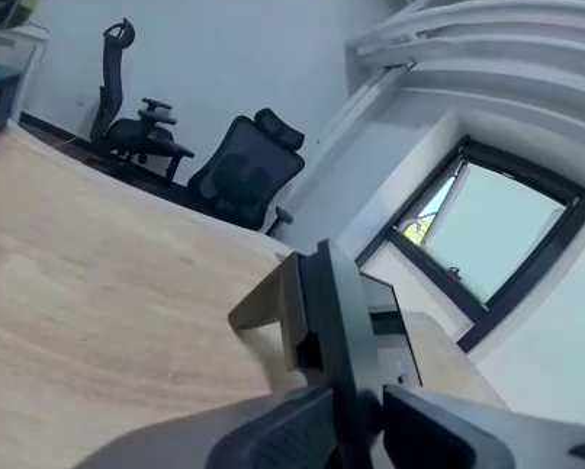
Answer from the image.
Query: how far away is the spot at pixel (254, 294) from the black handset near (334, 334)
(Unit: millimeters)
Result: Just about 75 mm.
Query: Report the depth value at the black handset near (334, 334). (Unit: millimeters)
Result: It's roughly 95 mm from the lens.
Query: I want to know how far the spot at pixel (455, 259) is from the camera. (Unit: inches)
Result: Around 45.8 in.
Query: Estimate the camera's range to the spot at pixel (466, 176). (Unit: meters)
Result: About 1.191 m.
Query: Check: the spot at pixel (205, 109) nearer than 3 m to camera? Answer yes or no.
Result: Yes
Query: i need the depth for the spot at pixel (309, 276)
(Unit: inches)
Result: I'd say 4.7 in.
